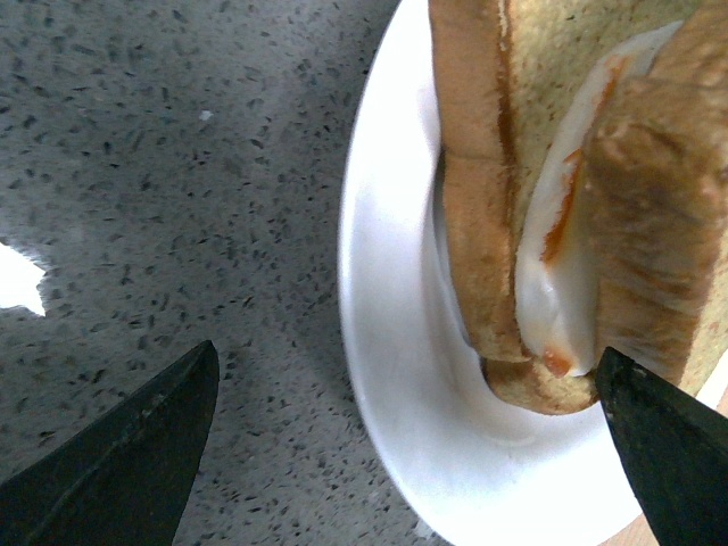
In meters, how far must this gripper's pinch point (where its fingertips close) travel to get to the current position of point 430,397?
0.02

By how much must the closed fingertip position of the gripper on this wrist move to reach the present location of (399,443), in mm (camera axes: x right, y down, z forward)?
(-2, 18, 1)

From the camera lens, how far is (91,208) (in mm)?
89

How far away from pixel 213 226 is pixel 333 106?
4.2 centimetres

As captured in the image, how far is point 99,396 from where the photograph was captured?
9.5 cm

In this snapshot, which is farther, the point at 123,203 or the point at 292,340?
the point at 292,340

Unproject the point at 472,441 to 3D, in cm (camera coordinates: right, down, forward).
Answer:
(3.1, 4.6, 12.7)

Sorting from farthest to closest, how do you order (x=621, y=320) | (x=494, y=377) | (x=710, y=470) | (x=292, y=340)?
(x=494, y=377), (x=292, y=340), (x=621, y=320), (x=710, y=470)

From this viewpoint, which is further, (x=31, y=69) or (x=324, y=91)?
(x=324, y=91)

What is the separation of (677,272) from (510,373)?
72mm

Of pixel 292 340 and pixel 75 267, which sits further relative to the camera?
pixel 292 340

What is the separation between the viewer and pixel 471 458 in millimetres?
125

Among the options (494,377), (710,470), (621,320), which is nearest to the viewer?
(710,470)

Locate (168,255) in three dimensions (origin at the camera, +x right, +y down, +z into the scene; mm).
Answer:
(-42, -5, 97)

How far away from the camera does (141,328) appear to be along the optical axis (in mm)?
98

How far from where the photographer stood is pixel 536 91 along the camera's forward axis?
9.2 centimetres

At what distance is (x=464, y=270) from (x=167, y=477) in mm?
83

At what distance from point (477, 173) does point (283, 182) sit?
1.76 inches

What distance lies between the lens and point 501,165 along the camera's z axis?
0.320 feet

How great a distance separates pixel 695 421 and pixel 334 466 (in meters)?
0.09

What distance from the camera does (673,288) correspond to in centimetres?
7.5

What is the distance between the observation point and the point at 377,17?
11.5 cm

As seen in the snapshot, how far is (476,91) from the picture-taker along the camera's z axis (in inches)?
3.61

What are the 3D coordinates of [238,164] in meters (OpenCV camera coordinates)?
(-0.028, -0.026, 0.101)

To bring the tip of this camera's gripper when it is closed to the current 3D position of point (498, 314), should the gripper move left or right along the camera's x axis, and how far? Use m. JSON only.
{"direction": "right", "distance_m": 0.026}

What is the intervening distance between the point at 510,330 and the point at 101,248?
0.328 feet

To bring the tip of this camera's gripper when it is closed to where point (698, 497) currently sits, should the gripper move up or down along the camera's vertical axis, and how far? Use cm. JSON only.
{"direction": "down", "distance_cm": 1.8}
